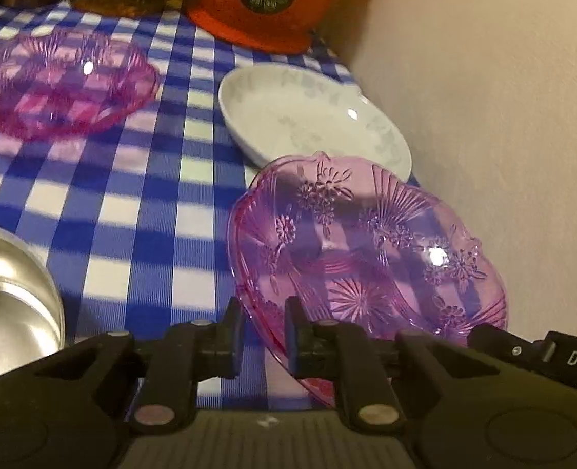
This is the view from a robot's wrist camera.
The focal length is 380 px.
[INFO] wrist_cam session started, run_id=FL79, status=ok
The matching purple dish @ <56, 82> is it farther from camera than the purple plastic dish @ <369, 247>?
yes
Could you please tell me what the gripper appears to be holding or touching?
A see-through, patterned purple dish
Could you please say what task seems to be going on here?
The gripper seems to be picking up or putting down a translucent purple dish on a table.
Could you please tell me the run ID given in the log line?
FL79
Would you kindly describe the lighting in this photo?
Soft indoor light with some shiny reflections
